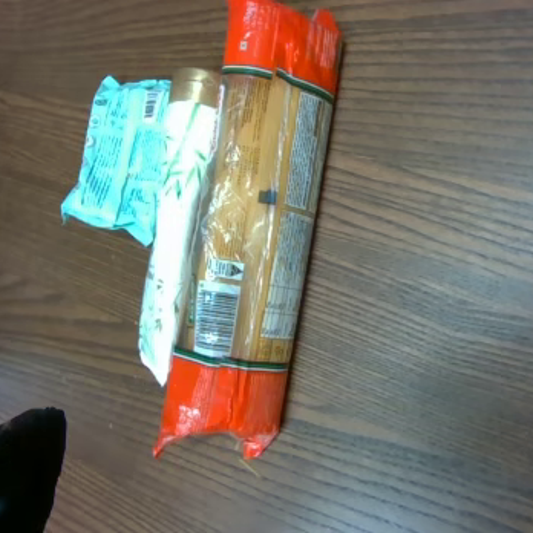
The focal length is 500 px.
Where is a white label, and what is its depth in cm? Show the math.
Location: (296, 224)
Endpoints: (277, 337), (298, 215)
Size in pixels = sqrt((298 - 277)^2 + (337 - 215)^2) = 124 px
True size ≈ 8.0 cm
Distance = focal length * true size / size in pixels = 500 * 8.0 / 124 = 32.3 cm
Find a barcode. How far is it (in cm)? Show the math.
Location: (218, 296)
Endpoints: (211, 356), (219, 283)
Size in pixels = sqrt((219 - 211)^2 + (356 - 283)^2) = 73 px
True size ≈ 4.4 cm
Distance = focal length * true size / size in pixels = 500 * 4.4 / 73 = 30.1 cm
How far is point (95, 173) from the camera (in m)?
0.384
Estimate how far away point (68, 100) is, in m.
0.448
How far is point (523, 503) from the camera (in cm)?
27.8
